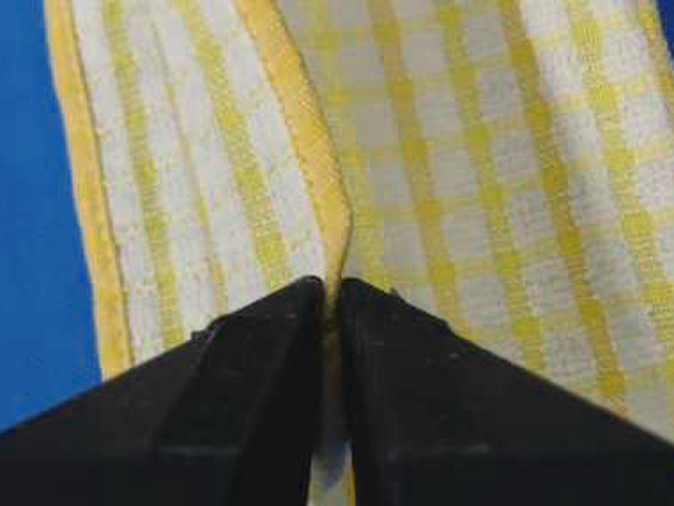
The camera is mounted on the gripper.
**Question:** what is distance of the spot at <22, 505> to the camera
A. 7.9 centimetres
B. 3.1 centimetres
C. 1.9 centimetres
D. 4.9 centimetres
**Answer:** A

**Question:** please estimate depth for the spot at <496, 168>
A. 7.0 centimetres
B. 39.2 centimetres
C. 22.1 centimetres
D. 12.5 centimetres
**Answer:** C

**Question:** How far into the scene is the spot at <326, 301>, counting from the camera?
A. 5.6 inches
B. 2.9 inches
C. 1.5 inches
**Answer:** A

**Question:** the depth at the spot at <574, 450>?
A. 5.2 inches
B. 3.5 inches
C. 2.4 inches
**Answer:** B

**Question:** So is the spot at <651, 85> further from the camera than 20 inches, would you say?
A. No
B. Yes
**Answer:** A

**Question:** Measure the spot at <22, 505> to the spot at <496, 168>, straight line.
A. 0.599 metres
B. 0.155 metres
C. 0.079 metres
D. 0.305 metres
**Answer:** B

